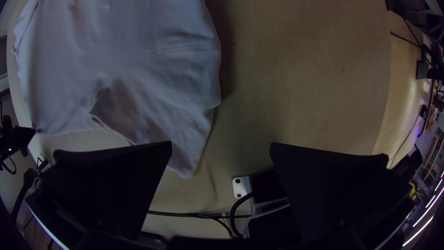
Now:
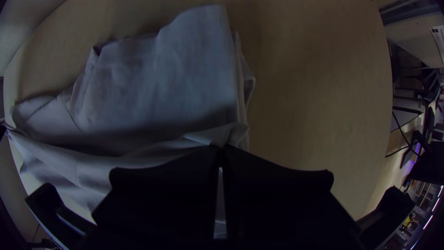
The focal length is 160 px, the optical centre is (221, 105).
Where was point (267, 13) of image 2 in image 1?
out of view
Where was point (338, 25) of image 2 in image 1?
out of view
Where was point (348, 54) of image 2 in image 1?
out of view
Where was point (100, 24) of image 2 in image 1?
out of view
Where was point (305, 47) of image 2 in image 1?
out of view
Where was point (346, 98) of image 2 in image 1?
out of view
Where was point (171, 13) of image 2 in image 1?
out of view
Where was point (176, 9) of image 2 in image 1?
out of view
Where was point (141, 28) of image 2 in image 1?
out of view
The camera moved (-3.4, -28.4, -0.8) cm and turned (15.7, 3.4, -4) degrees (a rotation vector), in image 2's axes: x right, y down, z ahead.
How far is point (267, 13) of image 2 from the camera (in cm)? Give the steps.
Same point in image 1: out of view, so can't triangulate
Depth ~ 14.0 cm
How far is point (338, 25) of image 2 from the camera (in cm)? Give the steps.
Same point in image 1: out of view, so can't triangulate
Depth ~ 14.2 cm
